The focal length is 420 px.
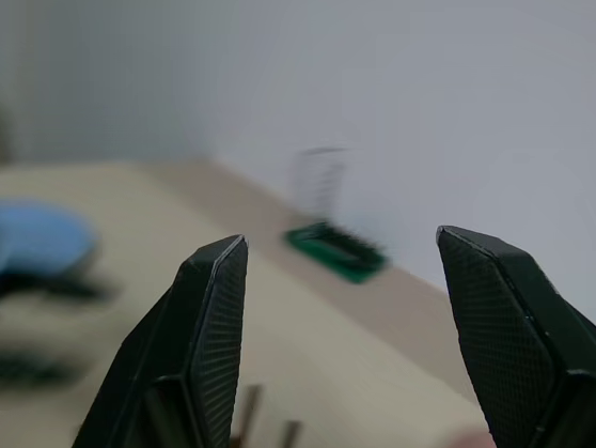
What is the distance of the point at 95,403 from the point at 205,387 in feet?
0.051

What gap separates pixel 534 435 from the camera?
63 mm

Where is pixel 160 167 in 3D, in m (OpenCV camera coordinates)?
(-0.287, -0.119, 0.888)

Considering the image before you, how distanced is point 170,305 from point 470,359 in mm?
58

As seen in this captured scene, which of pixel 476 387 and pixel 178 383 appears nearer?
pixel 178 383

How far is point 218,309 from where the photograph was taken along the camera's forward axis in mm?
74

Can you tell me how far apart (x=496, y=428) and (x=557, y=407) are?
0.016 meters

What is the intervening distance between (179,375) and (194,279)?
19 mm

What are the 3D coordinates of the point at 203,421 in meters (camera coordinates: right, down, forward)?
(-0.014, 0.030, 0.065)

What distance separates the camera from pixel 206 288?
0.235 ft

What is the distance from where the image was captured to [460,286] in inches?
3.36

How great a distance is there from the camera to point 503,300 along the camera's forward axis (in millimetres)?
69

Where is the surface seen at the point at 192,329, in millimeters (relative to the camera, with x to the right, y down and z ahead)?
(-16, 16, 65)

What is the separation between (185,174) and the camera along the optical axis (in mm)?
881

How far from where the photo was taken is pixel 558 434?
0.061 m

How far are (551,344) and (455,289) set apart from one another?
29 mm

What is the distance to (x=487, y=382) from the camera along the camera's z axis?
0.249ft

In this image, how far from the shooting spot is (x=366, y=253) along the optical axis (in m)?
0.692
